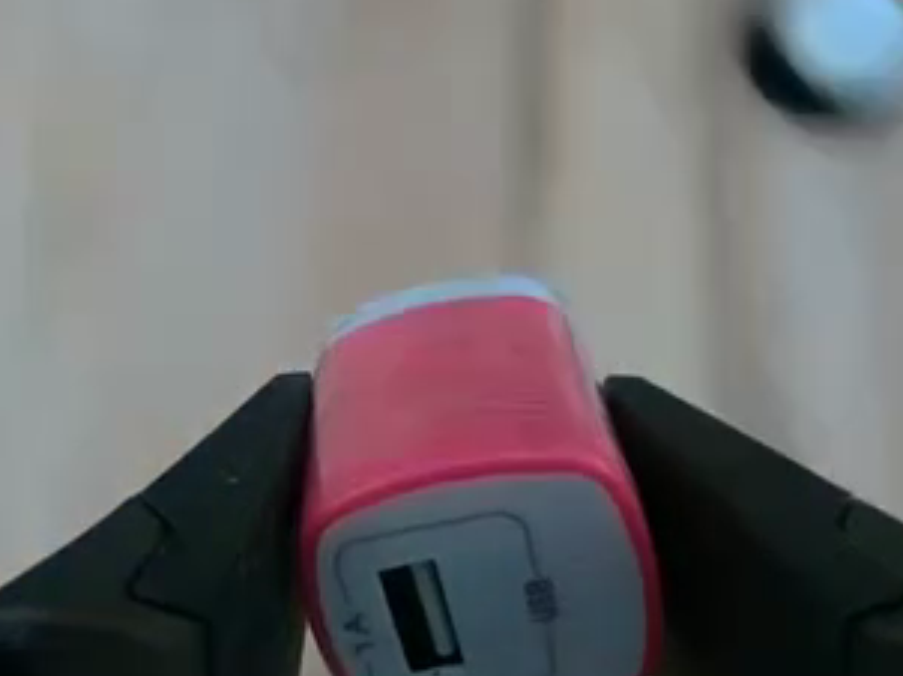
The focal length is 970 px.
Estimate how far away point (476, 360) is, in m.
0.089
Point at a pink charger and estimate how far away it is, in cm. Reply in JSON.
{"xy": [479, 554], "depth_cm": 7.7}
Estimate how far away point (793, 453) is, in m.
0.226
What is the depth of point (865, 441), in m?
0.229
